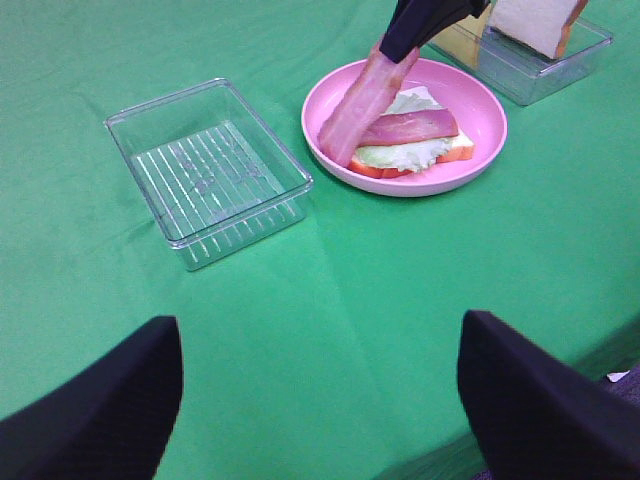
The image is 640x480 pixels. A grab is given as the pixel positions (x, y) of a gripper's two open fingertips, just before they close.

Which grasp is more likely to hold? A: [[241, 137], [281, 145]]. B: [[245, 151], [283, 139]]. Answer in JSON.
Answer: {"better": "B", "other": "off_balance"}

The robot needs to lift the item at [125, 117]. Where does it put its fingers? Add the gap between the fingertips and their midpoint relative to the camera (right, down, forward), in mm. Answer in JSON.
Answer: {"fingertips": [[241, 149], [280, 133]], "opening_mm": 45, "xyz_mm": [-59, -80, 513]}

